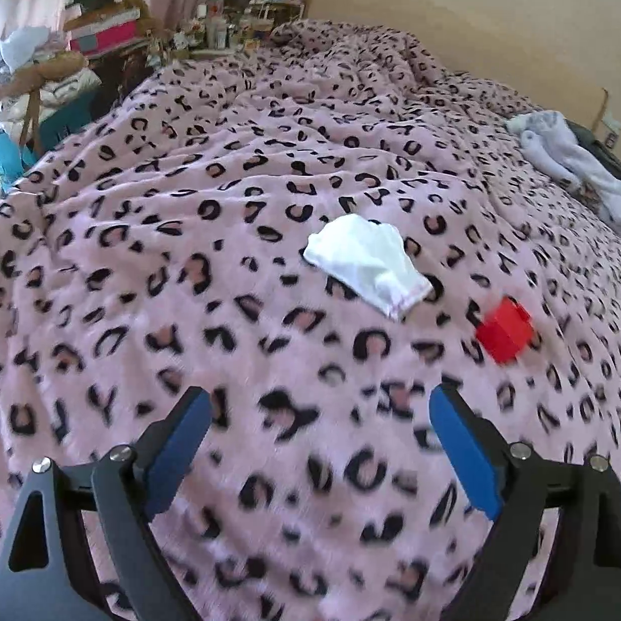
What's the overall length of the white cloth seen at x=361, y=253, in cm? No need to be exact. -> 12
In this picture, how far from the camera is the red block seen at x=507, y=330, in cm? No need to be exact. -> 27
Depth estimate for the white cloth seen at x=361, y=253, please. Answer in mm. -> 291
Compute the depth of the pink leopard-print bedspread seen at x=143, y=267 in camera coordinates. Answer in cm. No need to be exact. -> 28
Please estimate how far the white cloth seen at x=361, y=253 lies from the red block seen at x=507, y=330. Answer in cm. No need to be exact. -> 17
